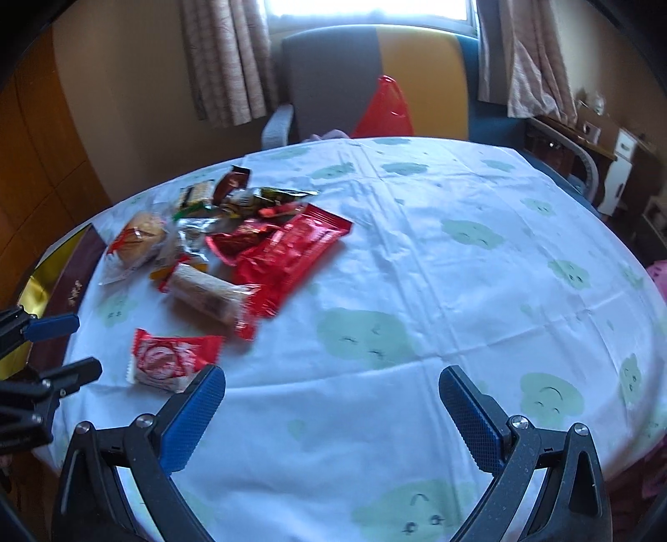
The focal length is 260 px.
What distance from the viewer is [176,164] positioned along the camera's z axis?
1.211 metres

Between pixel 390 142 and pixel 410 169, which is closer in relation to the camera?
pixel 410 169

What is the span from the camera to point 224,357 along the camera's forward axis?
0.171 metres

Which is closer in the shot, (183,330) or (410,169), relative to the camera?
(183,330)

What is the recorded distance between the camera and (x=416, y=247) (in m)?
0.224

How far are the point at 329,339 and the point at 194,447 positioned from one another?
116 millimetres

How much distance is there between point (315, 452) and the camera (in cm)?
12.6

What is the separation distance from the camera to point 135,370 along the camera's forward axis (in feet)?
0.509

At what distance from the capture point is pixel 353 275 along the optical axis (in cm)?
21.0

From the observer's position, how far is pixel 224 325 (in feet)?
0.622

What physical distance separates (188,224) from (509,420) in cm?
30.2

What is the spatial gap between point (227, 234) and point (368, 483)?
23.9 cm

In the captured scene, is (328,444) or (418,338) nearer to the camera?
(328,444)

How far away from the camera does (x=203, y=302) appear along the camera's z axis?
18.7cm

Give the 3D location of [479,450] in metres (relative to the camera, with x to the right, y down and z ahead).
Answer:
(0.051, 0.055, 0.065)

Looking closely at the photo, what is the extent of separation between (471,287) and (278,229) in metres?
0.181

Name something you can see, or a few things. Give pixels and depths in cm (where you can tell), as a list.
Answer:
- grey-and-yellow armchair (375,71)
- red plastic bag (386,111): 54.3 cm

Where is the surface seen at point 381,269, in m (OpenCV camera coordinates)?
(0.041, -0.017, 0.210)
